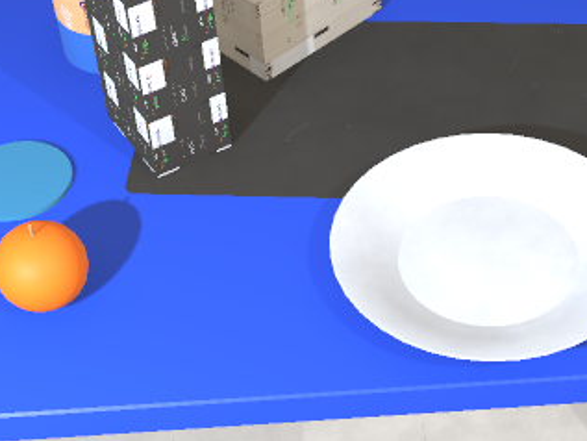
<question>How far into the scene is the plate at pixel (489, 247), counting from the camera in inches?</question>
<answer>42 inches.</answer>
<question>Work out how far the plate at pixel (489, 247) is from the coaster at pixel (15, 180). Use inches.</question>
<answer>14 inches.</answer>
<question>Tell me: the surface at (43, 32) or the surface at (439, 180), which is nearer the camera?</question>
<answer>The surface at (439, 180).</answer>
<question>what is distance between the surface at (50, 280) and the surface at (439, 180)
Use inches.</question>
<answer>12 inches.</answer>
<question>Could you estimate how far the surface at (50, 280) is from the camera in inches?</question>
<answer>40 inches.</answer>
<question>Give the depth of the coaster at pixel (15, 180) relative to the camera. Use inches.</question>
<answer>46 inches.</answer>
<question>Need depth of the surface at (389, 175) from the camera. Use inches.</question>
<answer>44 inches.</answer>
<question>How much distance separates the camera from the surface at (41, 275) in inches?</question>
<answer>40 inches.</answer>
